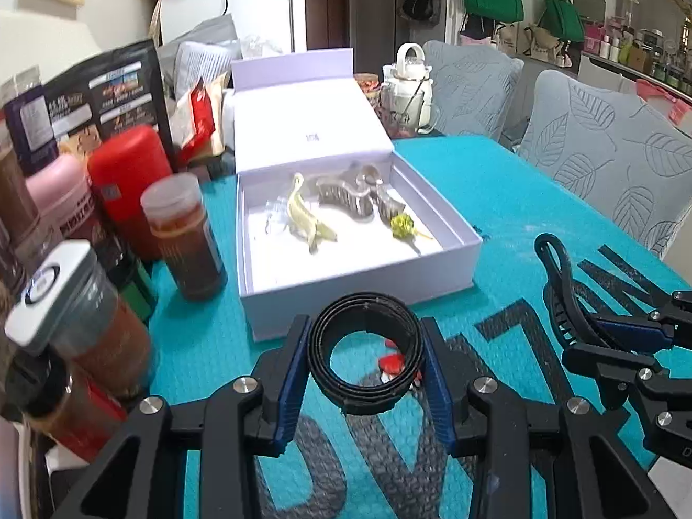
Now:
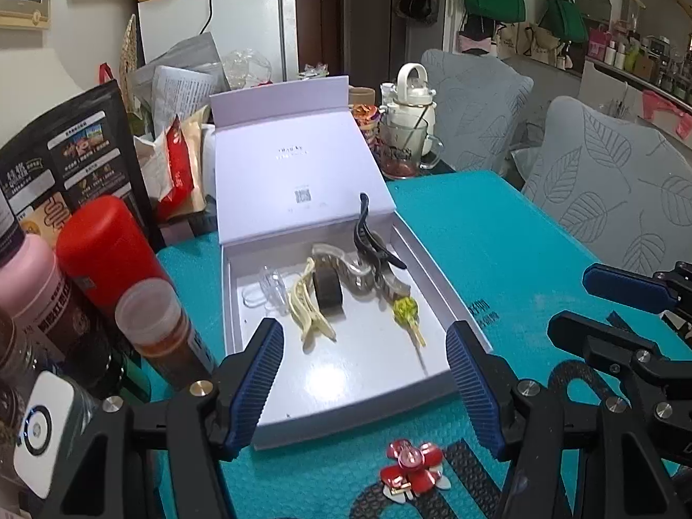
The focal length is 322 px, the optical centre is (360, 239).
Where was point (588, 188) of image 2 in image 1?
[576, 149]
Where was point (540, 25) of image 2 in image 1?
[539, 25]
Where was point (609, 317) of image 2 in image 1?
[600, 248]
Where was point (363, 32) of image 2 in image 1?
[368, 36]
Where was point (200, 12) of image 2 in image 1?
[217, 4]
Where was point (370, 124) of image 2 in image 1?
[372, 92]
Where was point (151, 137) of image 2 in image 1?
[174, 101]
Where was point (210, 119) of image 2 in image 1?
[229, 83]
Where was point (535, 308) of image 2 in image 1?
[526, 234]
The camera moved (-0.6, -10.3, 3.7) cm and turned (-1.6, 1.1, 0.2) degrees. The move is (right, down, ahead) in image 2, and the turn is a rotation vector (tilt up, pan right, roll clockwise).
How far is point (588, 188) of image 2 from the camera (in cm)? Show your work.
Same point in image 1: (576, 149)
Lens distortion: too large to triangulate
Estimated depth ~ 50.4 cm
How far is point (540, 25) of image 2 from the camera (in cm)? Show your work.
Same point in image 1: (539, 25)
Lens distortion: too large to triangulate
Estimated depth ~ 171.8 cm
